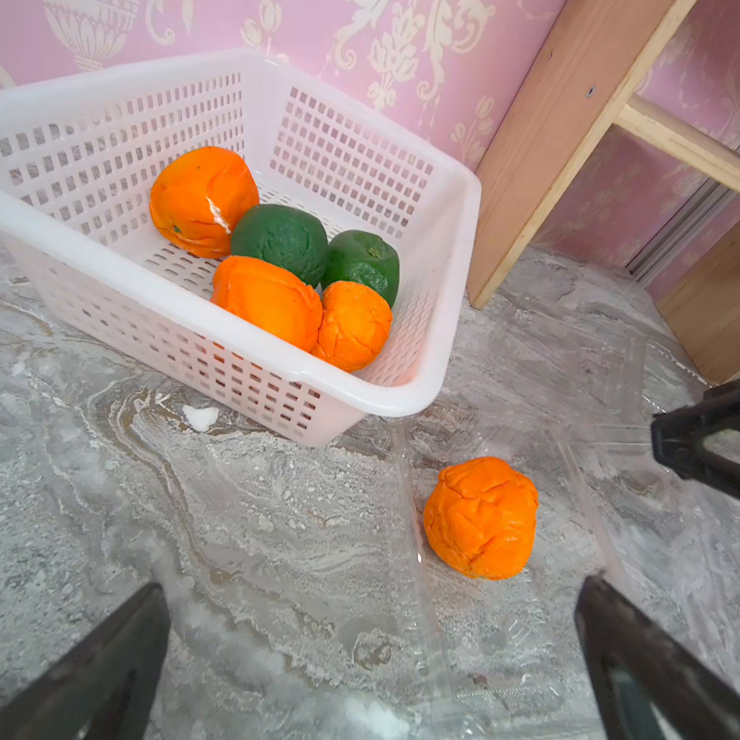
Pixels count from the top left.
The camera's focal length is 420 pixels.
How far must the end effector travel sideways and vertically to aim directly at the white perforated plastic basket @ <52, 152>? Answer in a sentence.
=> Translate 7.3 inches left and 3.2 inches up.
would 2 inches of forward travel leave the gripper short of the orange @ <484, 502>
Yes or no?
=> yes
Looking at the wrist feed, should the fingers be moved up or down to point at the green fruit @ <278, 235>? Answer in a sentence.
=> That's a move up.
